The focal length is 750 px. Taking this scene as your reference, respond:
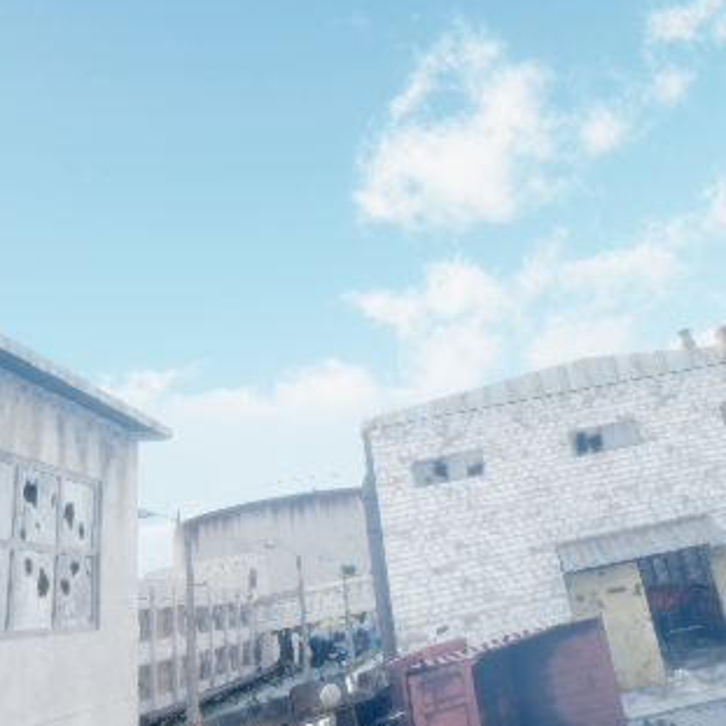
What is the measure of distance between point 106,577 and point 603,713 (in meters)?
15.0

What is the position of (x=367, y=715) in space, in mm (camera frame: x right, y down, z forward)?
(426, 9697, 23277)

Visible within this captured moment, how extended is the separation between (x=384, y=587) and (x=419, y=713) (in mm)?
19872

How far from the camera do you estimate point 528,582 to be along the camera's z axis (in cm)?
2917

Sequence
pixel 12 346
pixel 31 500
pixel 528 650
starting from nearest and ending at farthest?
pixel 12 346
pixel 31 500
pixel 528 650

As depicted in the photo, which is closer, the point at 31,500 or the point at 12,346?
the point at 12,346

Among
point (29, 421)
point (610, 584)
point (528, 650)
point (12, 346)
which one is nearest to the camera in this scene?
point (12, 346)

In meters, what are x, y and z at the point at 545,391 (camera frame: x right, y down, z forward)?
(7.70, 1.04, 30.66)

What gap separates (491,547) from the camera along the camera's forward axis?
29.7 meters

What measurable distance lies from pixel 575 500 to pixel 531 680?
9.15m

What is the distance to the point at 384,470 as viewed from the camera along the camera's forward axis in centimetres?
3102

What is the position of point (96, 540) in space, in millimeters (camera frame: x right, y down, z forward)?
(-3837, 2513, 12507)

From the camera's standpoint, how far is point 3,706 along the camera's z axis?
9676 millimetres

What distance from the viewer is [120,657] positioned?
12746mm

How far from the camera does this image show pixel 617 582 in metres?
27.8

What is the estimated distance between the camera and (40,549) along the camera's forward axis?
429 inches

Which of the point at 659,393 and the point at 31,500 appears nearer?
the point at 31,500

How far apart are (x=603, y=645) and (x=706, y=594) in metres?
17.7

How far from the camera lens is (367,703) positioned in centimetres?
2346

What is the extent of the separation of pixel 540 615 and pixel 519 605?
826 mm

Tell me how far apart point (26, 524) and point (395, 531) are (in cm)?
1816

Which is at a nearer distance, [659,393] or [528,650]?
[528,650]

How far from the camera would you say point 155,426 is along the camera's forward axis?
1409 cm
